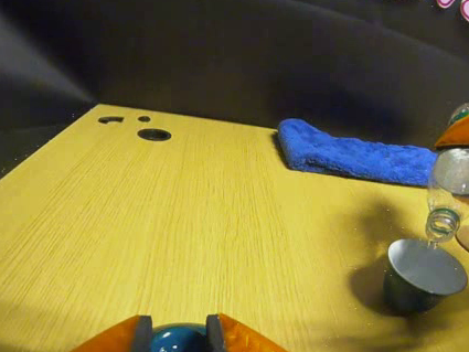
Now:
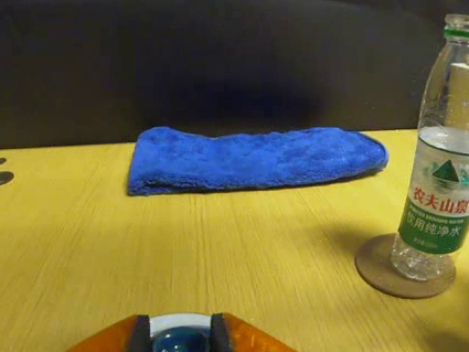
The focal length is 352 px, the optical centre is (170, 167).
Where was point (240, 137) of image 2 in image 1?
[355, 141]
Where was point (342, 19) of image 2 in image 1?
[448, 68]
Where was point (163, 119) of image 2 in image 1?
[293, 113]
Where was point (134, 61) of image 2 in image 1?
[299, 62]
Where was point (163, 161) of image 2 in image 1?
[312, 147]
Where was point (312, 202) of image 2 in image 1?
[416, 197]
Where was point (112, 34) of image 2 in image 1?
[290, 37]
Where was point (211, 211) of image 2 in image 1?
[356, 190]
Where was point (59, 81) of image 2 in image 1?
[232, 62]
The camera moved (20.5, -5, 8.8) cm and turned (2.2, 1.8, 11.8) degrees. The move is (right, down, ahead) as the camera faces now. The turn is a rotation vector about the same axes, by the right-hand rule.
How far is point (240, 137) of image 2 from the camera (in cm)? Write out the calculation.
In image 1: (355, 141)
Lens distortion: too large to triangulate
Depth ≈ 50.6 cm
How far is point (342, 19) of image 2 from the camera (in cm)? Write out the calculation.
In image 1: (448, 68)
Lens distortion: too large to triangulate
Depth ≈ 42.2 cm
